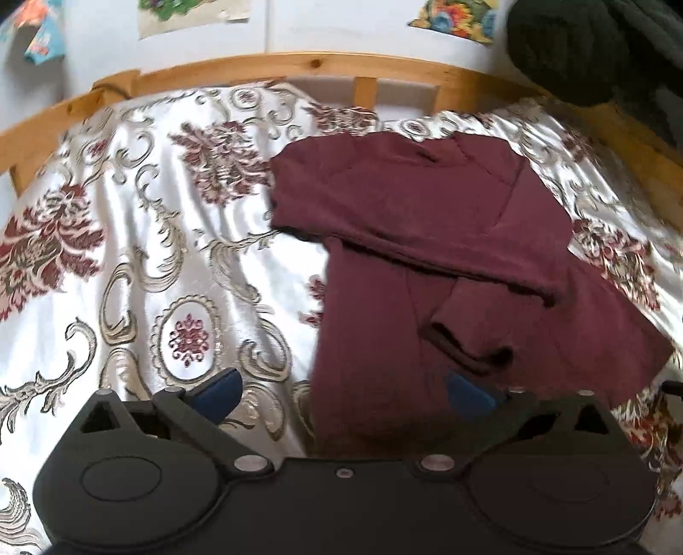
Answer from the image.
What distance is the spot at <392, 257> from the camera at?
333 mm

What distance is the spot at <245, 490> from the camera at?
52 mm

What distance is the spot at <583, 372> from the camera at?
236 mm

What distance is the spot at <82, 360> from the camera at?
169 mm

